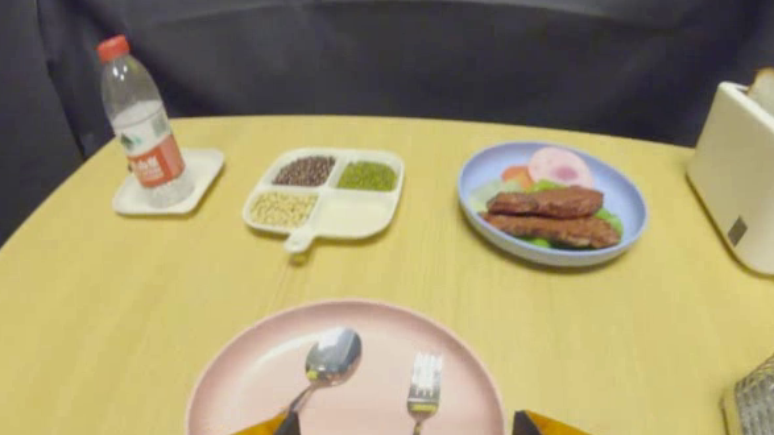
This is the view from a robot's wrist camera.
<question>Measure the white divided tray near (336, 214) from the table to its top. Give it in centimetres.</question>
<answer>1.8 centimeters</answer>
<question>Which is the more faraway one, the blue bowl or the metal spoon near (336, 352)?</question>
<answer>The blue bowl</answer>
